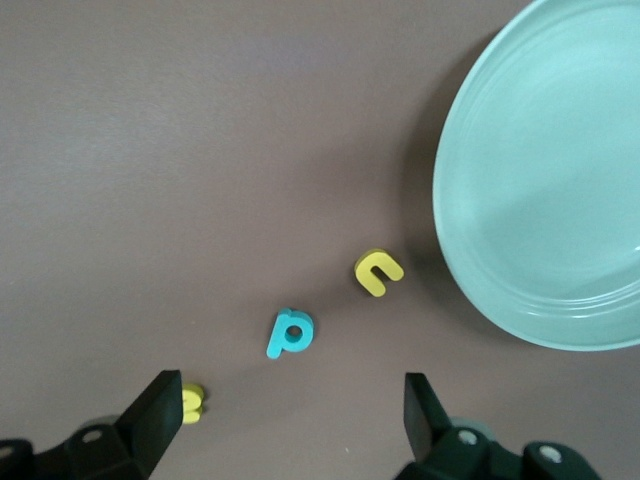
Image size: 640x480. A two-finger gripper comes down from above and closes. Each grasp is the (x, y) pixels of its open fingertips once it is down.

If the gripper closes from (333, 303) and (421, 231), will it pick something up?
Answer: No

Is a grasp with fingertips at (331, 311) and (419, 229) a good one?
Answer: No

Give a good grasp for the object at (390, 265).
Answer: [[349, 242], [402, 294]]

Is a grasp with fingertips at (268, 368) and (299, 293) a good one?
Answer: Yes

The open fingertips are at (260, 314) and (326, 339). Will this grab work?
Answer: Yes

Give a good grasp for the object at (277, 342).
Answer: [[255, 325], [327, 342]]

